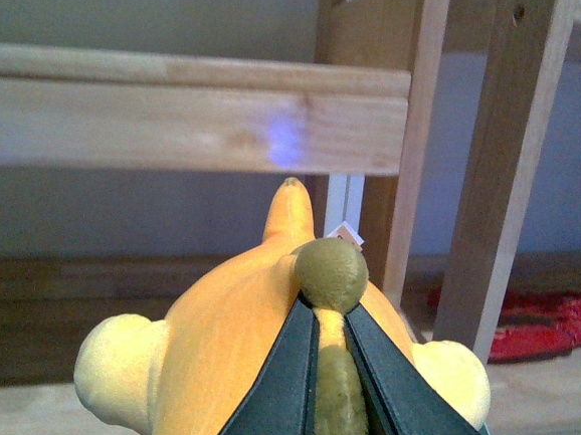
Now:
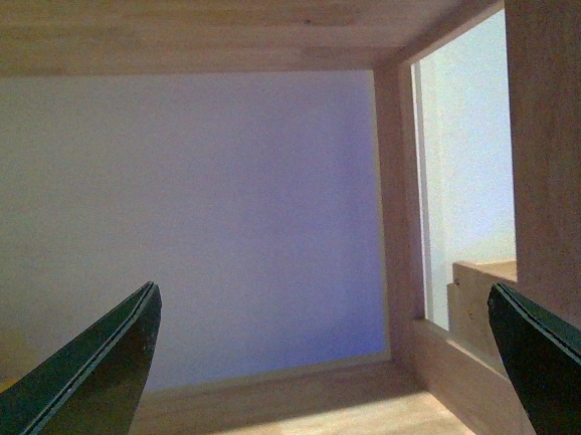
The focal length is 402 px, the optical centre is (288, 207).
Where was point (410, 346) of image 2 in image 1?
[328, 38]
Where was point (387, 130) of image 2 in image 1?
out of view
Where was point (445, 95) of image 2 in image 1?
out of view
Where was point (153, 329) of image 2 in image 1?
on the gripper
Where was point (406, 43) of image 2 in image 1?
out of view
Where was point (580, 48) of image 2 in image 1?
out of view
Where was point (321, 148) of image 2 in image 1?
out of view
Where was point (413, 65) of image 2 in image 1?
out of view
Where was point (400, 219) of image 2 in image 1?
out of view
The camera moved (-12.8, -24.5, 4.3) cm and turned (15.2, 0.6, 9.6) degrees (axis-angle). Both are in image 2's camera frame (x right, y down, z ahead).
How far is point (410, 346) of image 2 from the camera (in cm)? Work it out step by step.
Match in image 1: (328, 38)
Lens distortion: small
Corrected for the turn = (328, 38) rotated by (-15.2, -0.6, -9.6) degrees = (303, 149)
Disparity in y = 149 - 346 = -197 px
Pixels from centre = 149 - 207 = -58 px
Depth = (focal length * move down - pixels from centre * move ahead) / disparity = (402 * (-24.5) - (-58) * 4.3) / (-197) = (-9849 - (-249.4)) / (-197) = -9599.6 / (-197) = 48.7 cm
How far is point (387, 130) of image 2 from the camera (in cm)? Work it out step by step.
Match in image 1: out of view, so can't triangulate
Estimated depth: about 48.7 cm
